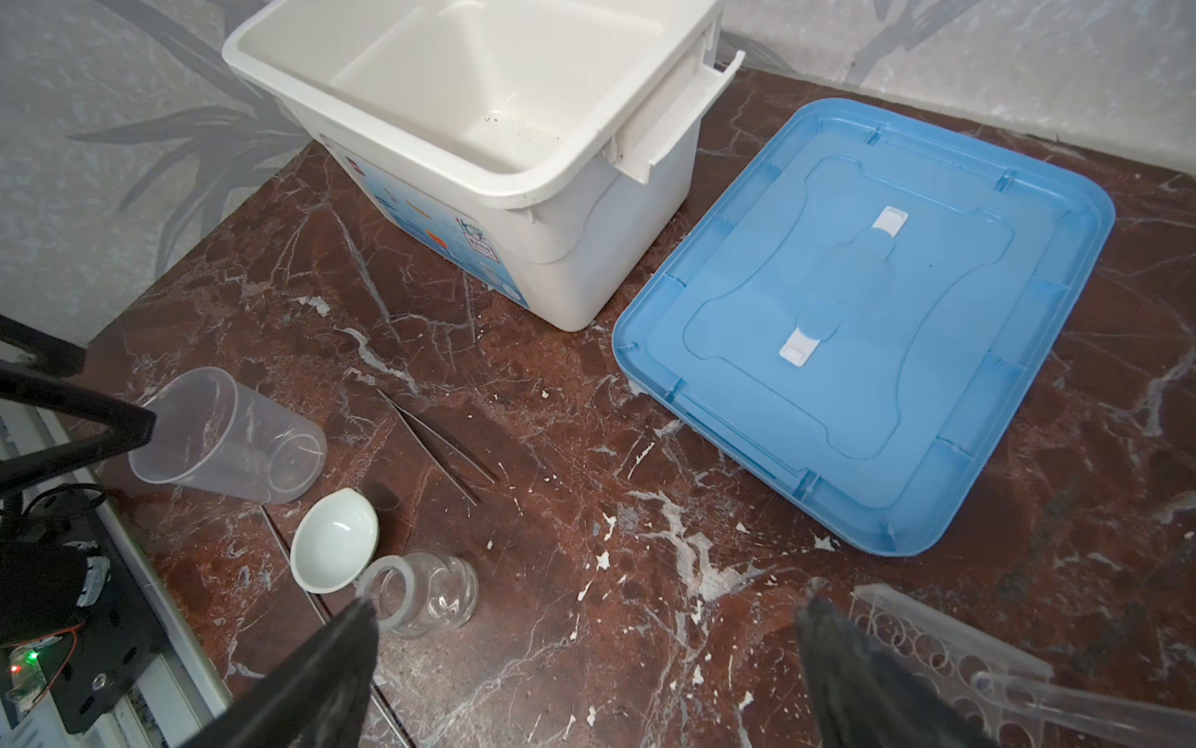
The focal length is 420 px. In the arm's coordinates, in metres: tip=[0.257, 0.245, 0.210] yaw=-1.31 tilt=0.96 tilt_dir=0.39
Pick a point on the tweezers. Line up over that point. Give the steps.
Tweezers: at (408, 416)
Going straight down, the gripper lands at: (636, 611)
Offset right in the picture ≈ -0.185 m
Offset up in the picture ≈ 0.141 m
Picture right, in the arm's axes = (cos(yaw), sin(yaw)) = (cos(-1.31), sin(-1.31)) = (0.258, -0.966)
Picture up, in the arm's axes = (-sin(yaw), cos(yaw)) = (0.966, 0.258)
Move = offset right · picture right + offset up · picture up = -0.185 · (0.258, -0.966) + 0.141 · (0.966, 0.258) = (0.088, 0.215) m
Goal = tip + move = (0.257, 0.245) + (0.088, 0.215) = (0.345, 0.460) m
Distance to move = √(0.088² + 0.215²) = 0.232 m
Already lined up (within 0.02 m)? 0.232 ≥ 0.02, so no
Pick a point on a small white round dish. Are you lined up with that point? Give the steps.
Small white round dish: at (334, 543)
Going straight down, the gripper lands at: (636, 611)
Offset right in the picture ≈ -0.220 m
Offset up in the picture ≈ 0.044 m
Picture right, in the arm's axes = (cos(yaw), sin(yaw)) = (cos(-1.31), sin(-1.31)) = (0.258, -0.966)
Picture up, in the arm's axes = (-sin(yaw), cos(yaw)) = (0.966, 0.258)
Move = offset right · picture right + offset up · picture up = -0.220 · (0.258, -0.966) + 0.044 · (0.966, 0.258) = (-0.014, 0.224) m
Goal = tip + move = (0.257, 0.245) + (-0.014, 0.224) = (0.243, 0.469) m
Distance to move = √((-0.014)² + 0.224²) = 0.224 m
Lined up (within 0.02 m)? 0.224 ≥ 0.02, so no
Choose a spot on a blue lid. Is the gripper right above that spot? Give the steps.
Blue lid: at (844, 323)
Going straight down, the gripper lands at: (636, 611)
Offset right in the picture ≈ 0.172 m
Offset up in the picture ≈ 0.182 m
Picture right, in the arm's axes = (cos(yaw), sin(yaw)) = (cos(-1.31), sin(-1.31)) = (0.258, -0.966)
Picture up, in the arm's axes = (-sin(yaw), cos(yaw)) = (0.966, 0.258)
Move = offset right · picture right + offset up · picture up = 0.172 · (0.258, -0.966) + 0.182 · (0.966, 0.258) = (0.220, -0.119) m
Goal = tip + move = (0.257, 0.245) + (0.220, -0.119) = (0.477, 0.126) m
Distance to move = √(0.220² + (-0.119)²) = 0.250 m
Lined up (within 0.02 m)? 0.250 ≥ 0.02, so no
